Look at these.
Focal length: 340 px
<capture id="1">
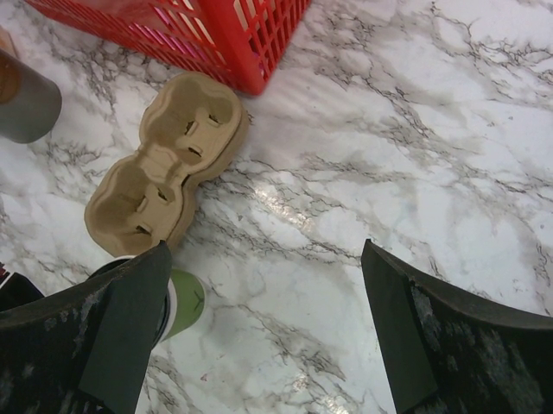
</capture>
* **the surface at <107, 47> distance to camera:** 49.2cm
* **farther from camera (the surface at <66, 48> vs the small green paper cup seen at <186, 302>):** The surface at <66, 48>
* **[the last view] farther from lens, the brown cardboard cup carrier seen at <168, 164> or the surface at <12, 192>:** The surface at <12, 192>
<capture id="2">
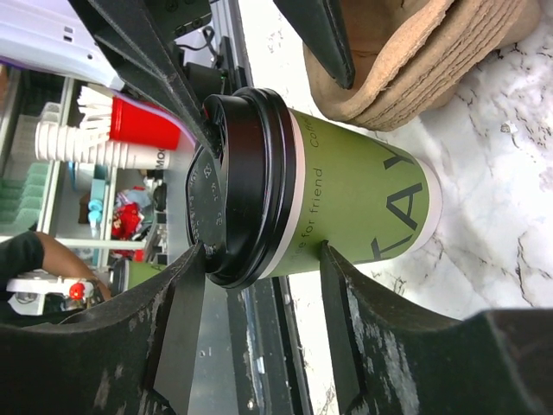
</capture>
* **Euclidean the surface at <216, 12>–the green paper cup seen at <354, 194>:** 60.9cm
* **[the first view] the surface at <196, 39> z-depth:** 32.1cm
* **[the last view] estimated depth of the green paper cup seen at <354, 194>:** 14.5cm
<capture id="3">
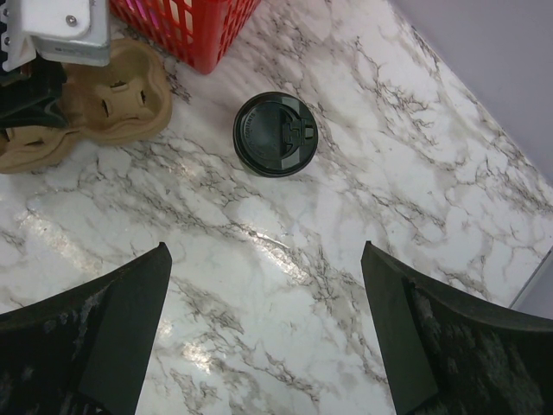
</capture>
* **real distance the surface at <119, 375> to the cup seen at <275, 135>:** 27.8cm
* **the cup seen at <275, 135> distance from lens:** 34.6cm
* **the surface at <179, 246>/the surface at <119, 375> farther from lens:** The surface at <179, 246>
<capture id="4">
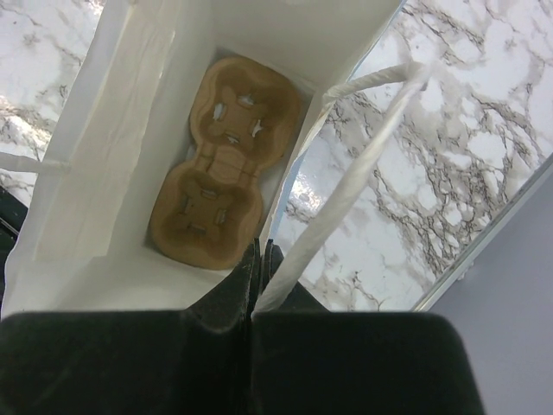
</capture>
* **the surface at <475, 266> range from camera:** 44.8cm
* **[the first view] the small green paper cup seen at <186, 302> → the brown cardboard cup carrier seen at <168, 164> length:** 14.2cm
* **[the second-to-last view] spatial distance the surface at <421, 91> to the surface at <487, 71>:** 9.2cm
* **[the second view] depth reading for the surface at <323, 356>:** 26.2cm
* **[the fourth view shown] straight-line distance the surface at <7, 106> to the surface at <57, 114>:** 5.2cm
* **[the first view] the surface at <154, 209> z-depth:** 39.8cm
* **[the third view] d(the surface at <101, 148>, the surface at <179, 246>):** 15.5cm
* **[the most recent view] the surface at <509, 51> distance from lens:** 42.6cm
